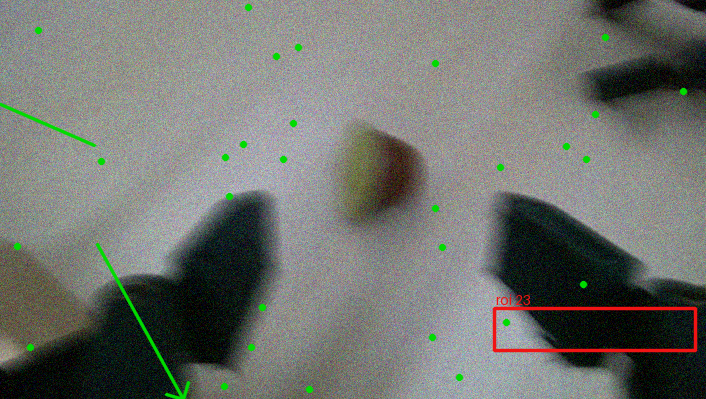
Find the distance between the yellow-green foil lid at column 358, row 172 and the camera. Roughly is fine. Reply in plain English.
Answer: About 189mm.
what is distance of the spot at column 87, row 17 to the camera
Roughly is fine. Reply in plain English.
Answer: The spot at column 87, row 17 sits about 275mm away.
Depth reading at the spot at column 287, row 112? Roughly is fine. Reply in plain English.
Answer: It's about 240mm away.
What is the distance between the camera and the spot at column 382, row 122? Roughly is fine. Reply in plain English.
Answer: 239mm or so.
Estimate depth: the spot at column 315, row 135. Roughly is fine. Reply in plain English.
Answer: The spot at column 315, row 135 sits about 232mm away.
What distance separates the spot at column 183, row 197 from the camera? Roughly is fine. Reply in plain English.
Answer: 211mm or so.
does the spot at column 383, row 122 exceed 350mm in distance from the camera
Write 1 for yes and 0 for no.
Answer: 0
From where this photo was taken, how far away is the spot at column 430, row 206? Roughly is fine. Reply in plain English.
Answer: Maybe 213mm.
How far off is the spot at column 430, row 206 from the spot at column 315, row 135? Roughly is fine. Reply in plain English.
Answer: My estimate is 86mm.
